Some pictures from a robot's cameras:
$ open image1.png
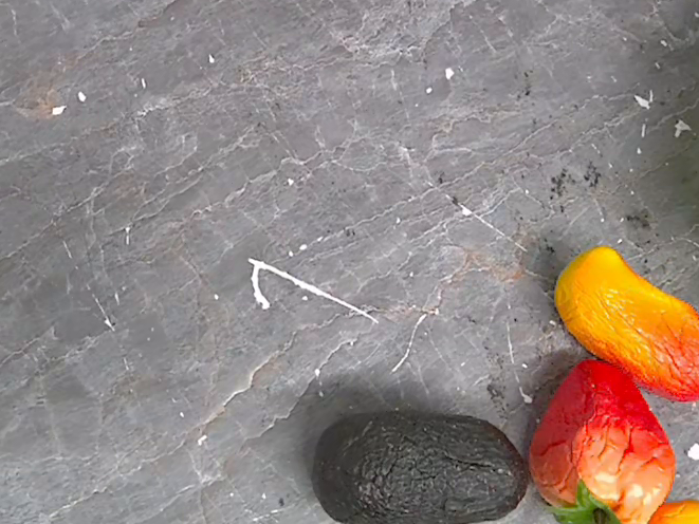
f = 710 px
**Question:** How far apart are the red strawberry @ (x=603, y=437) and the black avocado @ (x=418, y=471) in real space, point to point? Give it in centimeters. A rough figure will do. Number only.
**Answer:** 8

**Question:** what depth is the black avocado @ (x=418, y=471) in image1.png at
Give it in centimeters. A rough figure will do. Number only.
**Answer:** 31

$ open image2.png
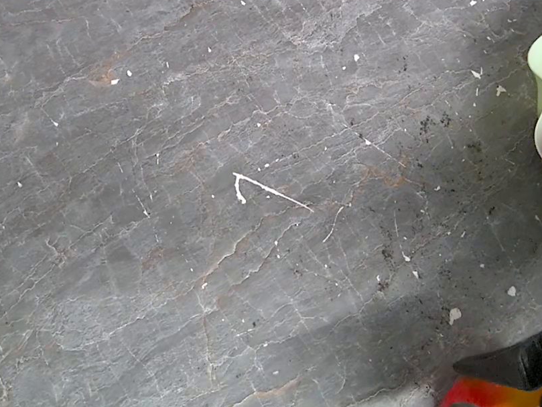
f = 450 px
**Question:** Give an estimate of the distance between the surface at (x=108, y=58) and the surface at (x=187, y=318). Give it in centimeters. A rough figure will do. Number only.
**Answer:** 22

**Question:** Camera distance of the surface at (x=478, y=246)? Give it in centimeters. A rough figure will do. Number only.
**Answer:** 38

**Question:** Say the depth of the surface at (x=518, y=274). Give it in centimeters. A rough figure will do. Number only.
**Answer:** 38

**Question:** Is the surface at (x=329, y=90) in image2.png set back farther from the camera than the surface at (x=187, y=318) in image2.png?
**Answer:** yes

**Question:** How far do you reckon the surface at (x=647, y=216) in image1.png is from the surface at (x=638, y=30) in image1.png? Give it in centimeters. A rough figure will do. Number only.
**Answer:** 11

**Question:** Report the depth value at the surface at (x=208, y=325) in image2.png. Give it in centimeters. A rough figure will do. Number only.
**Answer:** 33

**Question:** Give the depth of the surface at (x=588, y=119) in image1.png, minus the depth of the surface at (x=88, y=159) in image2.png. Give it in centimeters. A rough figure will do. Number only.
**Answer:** 8

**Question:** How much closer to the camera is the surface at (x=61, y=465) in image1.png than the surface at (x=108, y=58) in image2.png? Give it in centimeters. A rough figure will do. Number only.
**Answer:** 7

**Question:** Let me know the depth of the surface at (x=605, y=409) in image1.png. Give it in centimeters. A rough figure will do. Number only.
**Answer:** 34

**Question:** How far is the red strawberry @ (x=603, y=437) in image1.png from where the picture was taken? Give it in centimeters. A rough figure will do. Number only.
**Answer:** 33

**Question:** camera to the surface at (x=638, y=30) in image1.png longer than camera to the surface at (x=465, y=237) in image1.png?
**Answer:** yes

